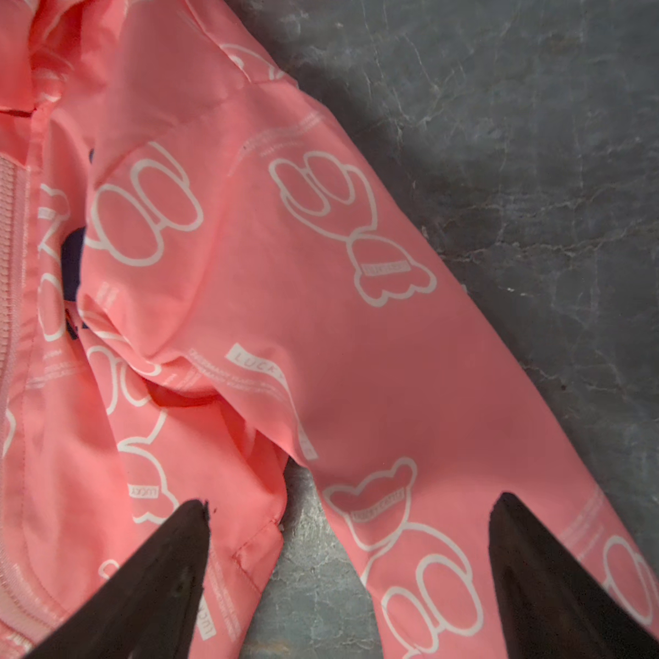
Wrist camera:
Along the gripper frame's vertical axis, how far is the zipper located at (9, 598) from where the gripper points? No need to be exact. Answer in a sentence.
For the arm to point straight at the zipper located at (9, 598), its up/down shift in gripper coordinates is 8 centimetres down.

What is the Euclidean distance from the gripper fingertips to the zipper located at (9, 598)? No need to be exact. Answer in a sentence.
The distance separating the zipper located at (9, 598) from the fingertips is 17 centimetres.

